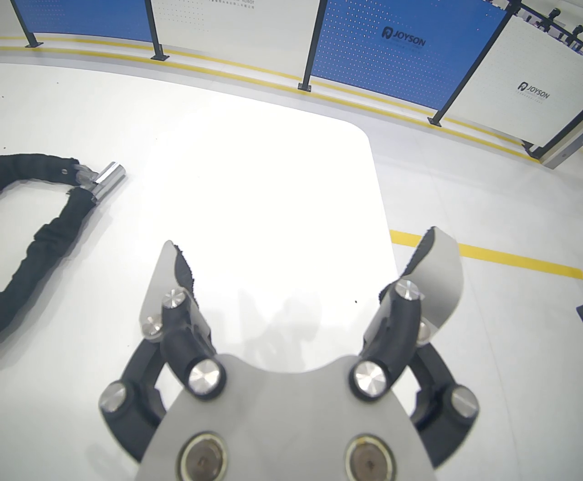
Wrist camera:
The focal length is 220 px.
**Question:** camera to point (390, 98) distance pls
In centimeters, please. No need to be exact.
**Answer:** ~222 cm

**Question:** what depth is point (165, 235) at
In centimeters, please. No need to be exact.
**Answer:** ~23 cm

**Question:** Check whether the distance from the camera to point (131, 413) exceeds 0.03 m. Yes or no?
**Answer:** yes

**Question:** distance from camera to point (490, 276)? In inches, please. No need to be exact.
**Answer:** ~48 in

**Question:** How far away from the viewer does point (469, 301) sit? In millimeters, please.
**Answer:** ~1109 mm

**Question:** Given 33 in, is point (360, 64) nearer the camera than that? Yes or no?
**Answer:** no

